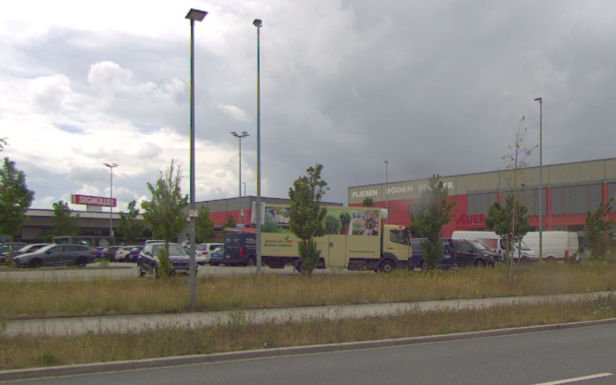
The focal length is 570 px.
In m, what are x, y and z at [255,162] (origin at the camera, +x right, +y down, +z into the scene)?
(-2.13, -1.16, 24.34)

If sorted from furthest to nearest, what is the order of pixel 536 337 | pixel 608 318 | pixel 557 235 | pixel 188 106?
pixel 557 235, pixel 188 106, pixel 608 318, pixel 536 337

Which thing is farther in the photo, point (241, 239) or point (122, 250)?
point (122, 250)

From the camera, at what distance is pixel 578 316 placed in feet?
41.0

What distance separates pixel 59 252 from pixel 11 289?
22.3 m

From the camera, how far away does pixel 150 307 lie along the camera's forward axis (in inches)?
542

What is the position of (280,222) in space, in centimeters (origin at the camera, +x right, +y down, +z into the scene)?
(-135, 149, 2889)

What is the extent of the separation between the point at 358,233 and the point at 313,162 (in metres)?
5.87

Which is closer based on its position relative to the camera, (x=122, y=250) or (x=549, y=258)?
(x=549, y=258)

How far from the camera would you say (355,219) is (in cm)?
2907

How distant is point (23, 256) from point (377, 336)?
31126mm

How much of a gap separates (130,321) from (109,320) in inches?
23.5

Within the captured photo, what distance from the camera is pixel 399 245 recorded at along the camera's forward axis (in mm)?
29302

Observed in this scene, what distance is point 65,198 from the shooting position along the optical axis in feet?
254

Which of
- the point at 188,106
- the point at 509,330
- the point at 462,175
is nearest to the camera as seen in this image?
the point at 509,330

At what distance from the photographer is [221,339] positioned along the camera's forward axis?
31.4ft

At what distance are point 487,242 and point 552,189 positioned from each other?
34.9 m

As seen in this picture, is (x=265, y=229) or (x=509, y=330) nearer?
(x=509, y=330)

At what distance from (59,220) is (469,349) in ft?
250

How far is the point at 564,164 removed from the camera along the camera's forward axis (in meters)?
66.6

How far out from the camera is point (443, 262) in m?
31.6

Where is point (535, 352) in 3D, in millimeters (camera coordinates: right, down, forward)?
(3410, 2301, 8127)

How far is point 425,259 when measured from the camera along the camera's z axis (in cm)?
2911
